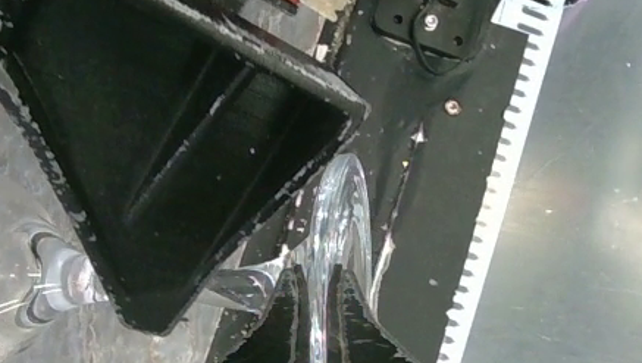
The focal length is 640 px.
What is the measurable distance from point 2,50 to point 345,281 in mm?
76

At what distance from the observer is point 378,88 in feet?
1.32

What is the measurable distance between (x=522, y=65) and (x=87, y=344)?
32.0 centimetres

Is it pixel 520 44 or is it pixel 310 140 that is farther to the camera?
pixel 520 44

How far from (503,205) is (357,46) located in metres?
0.14

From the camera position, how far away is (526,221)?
1.324 ft

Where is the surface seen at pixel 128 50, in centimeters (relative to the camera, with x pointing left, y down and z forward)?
(3.4, -2.3, 11.5)

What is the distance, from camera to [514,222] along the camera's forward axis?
15.85 inches

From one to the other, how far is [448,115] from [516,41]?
67mm

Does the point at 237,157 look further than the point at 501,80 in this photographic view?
No

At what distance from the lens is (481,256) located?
398mm

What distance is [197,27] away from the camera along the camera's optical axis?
0.337 ft

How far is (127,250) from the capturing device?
0.14m

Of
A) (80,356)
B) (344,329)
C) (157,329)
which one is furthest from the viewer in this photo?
(80,356)

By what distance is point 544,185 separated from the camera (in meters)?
0.41

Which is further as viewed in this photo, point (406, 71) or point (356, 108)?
point (406, 71)

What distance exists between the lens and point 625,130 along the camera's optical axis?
41.5 cm

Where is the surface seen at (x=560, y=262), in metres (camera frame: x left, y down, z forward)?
(-0.154, 0.052, 0.403)

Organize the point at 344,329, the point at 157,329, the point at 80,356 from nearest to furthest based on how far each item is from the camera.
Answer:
1. the point at 344,329
2. the point at 157,329
3. the point at 80,356

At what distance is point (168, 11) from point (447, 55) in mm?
322

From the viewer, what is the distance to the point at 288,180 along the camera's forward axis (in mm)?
130

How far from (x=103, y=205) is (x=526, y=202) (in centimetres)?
32.5

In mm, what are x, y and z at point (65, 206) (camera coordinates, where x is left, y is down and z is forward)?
(51, 5, 127)
